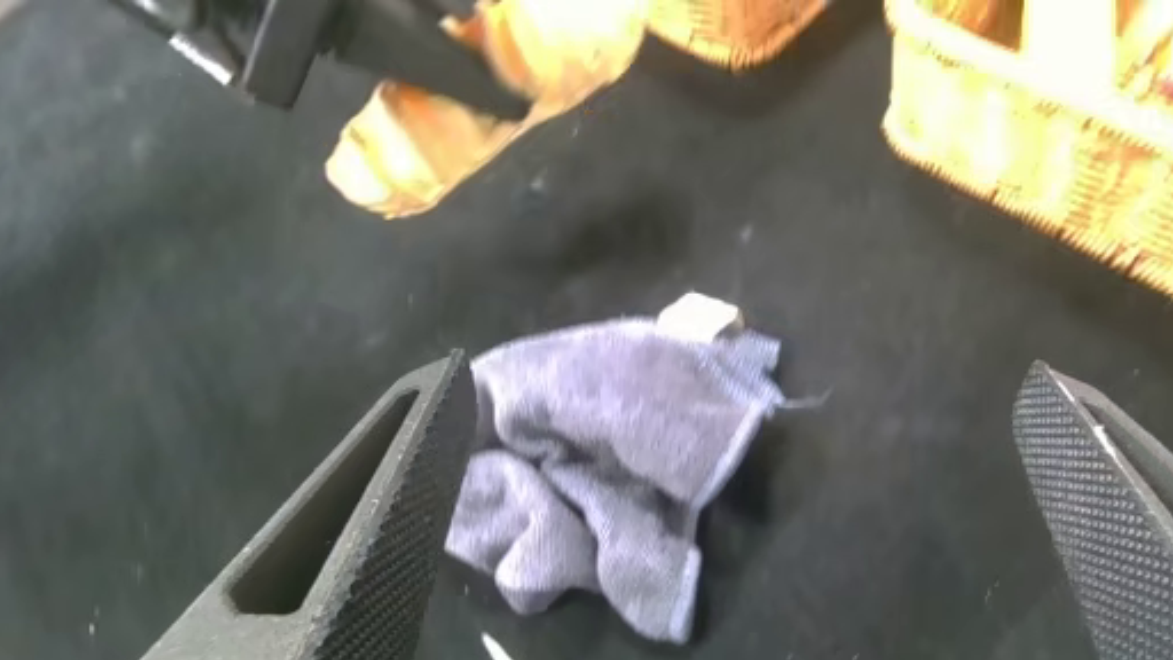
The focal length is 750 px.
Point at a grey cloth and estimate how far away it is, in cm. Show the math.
Position in the image: (626, 409)
Edge pixels: (597, 591), (636, 319)
Span in pixels = √((636 − 597)² + (591 − 319)²) = 275 px
Physical span ≈ 10.0 cm
Depth = focal length × physical span ÷ span in pixels = 750 × 10.0 ÷ 275 = 27.3 cm
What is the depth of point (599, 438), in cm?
26.0
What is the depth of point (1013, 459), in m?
0.270
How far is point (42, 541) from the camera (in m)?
0.362
